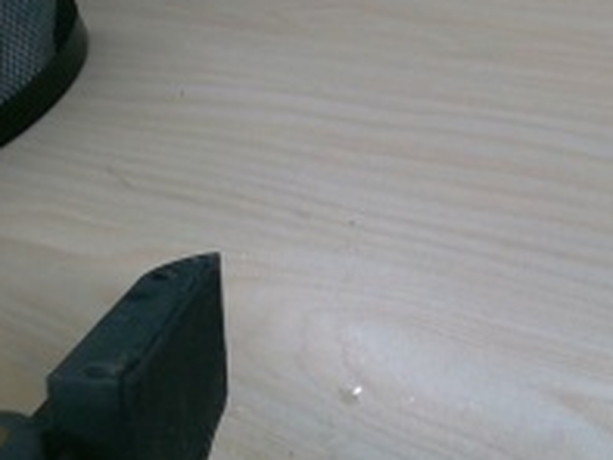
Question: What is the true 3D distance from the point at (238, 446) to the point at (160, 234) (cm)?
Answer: Approx. 10.0 centimetres.

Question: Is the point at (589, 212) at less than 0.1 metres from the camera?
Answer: No.

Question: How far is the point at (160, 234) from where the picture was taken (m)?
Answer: Approx. 0.266 metres.

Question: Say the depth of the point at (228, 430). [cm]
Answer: Approx. 20.0 centimetres.

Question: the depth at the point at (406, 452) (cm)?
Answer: Approx. 18.2 centimetres.

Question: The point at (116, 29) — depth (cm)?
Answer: Approx. 39.7 centimetres.

